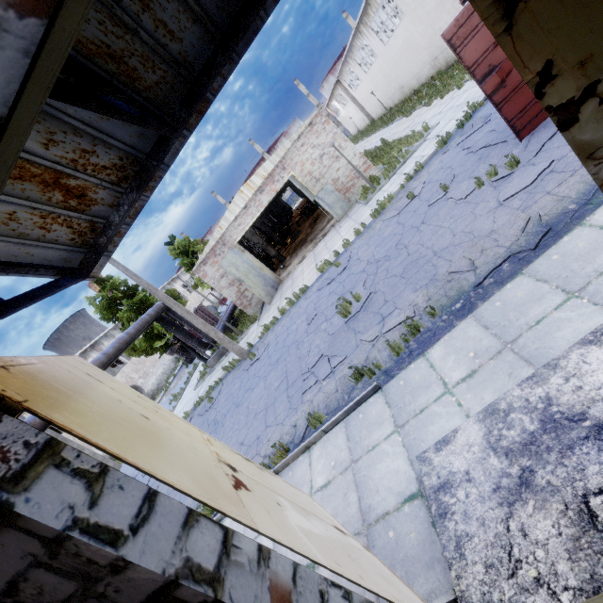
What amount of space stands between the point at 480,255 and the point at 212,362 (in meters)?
17.5

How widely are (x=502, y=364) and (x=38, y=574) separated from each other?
4.71 m

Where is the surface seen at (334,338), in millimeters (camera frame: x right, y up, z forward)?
(927, -1032, 8359)

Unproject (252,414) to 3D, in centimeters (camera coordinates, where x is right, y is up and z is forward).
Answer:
(-161, -366, 980)

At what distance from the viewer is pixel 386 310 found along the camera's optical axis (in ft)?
23.9

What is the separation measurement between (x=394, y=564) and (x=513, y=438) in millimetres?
1992

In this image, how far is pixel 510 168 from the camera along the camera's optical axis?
6.86 metres

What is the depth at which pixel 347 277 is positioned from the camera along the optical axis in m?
11.0

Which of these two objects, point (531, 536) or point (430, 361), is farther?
point (430, 361)

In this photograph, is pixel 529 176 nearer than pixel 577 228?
No

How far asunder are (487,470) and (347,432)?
2.71 meters

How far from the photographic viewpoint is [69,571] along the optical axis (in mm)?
1311

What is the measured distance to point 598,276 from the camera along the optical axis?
376 cm

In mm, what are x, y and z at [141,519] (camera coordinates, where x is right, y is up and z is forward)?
(-753, -1028, 1421)

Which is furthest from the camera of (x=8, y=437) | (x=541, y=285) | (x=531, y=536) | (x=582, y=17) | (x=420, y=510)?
(x=541, y=285)

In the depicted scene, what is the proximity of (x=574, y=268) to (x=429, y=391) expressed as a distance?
260cm

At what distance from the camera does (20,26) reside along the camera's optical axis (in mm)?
748

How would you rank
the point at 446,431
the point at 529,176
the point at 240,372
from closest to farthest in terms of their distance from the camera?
1. the point at 446,431
2. the point at 529,176
3. the point at 240,372

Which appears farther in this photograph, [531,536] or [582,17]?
[531,536]

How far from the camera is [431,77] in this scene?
24.9 metres

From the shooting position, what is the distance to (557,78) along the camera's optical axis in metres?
2.00

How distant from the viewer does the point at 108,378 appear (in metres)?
3.55

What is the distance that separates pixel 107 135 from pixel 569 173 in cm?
700
